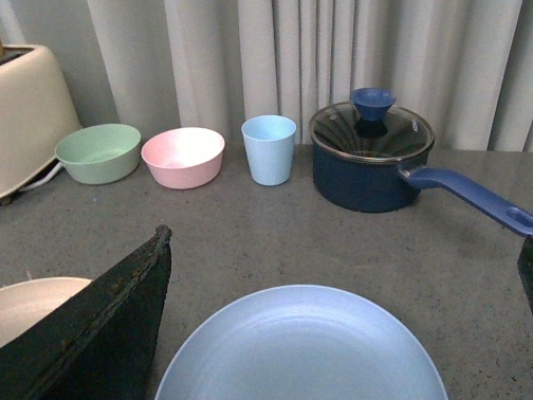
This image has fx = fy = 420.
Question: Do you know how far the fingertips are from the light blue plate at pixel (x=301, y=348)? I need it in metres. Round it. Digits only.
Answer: 0.31

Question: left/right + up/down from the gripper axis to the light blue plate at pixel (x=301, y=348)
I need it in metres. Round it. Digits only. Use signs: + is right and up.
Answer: [-0.01, -0.27]

